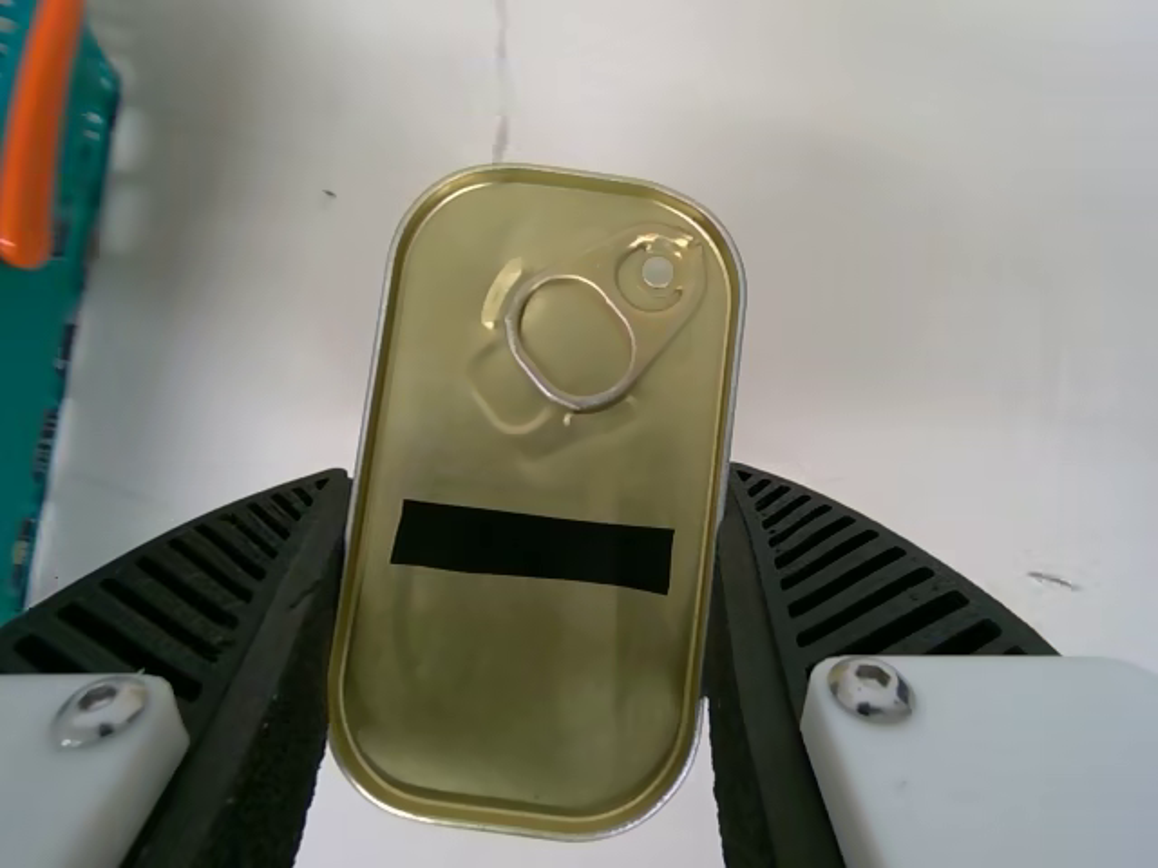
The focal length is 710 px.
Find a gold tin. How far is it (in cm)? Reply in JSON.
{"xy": [549, 405], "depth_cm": 11.5}
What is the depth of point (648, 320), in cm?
11.7
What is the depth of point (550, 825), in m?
0.11
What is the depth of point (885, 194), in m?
0.28
